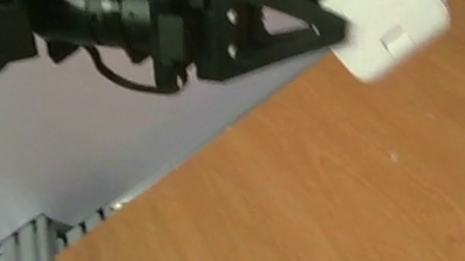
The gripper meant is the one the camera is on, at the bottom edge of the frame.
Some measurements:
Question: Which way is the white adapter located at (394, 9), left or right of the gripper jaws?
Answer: Right

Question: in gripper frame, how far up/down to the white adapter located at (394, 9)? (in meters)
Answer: Down 0.034 m

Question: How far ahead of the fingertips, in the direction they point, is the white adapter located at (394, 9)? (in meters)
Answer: 0.218 m

